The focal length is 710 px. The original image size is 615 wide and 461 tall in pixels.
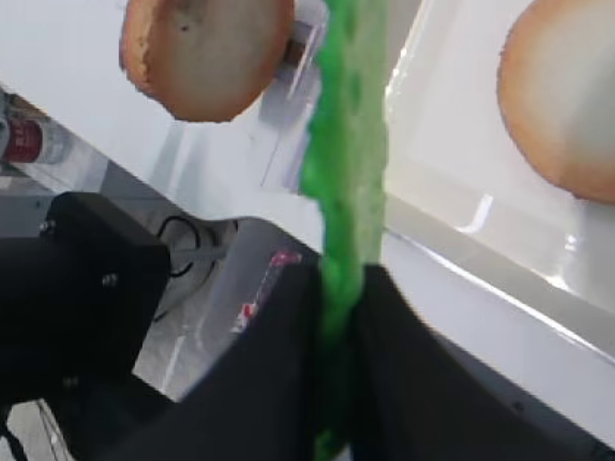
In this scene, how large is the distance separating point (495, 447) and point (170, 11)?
0.278 m

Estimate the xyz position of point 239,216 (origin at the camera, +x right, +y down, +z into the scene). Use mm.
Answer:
(-38, -8, 406)

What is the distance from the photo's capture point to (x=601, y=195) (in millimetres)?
273

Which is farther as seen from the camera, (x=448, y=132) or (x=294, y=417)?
(x=448, y=132)

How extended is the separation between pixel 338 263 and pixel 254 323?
1.6 cm

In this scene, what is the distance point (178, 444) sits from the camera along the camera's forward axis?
7.0 cm

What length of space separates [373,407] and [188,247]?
129.1 cm

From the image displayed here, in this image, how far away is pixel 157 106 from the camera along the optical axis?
0.445 metres

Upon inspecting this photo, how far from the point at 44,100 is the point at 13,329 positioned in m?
0.181

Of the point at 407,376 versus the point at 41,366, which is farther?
the point at 41,366

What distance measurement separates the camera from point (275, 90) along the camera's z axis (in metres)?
0.388

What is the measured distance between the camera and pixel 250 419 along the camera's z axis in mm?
75

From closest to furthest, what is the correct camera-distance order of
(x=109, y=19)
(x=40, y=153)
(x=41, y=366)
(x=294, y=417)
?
(x=294, y=417)
(x=41, y=366)
(x=109, y=19)
(x=40, y=153)

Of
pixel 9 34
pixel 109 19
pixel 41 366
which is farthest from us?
pixel 9 34

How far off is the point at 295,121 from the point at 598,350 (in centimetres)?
17.5

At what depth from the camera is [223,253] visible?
1.357 meters

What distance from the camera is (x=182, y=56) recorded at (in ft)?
1.061

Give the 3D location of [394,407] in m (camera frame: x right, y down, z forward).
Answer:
(0.009, 0.018, 0.077)

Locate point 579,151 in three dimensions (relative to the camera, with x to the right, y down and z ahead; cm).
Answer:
(10.7, -3.1, 27.7)

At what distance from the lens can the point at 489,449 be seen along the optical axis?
0.068m

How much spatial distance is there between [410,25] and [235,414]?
0.965 ft

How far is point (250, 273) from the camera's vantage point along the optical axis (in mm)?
1215

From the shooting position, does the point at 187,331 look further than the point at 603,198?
Yes
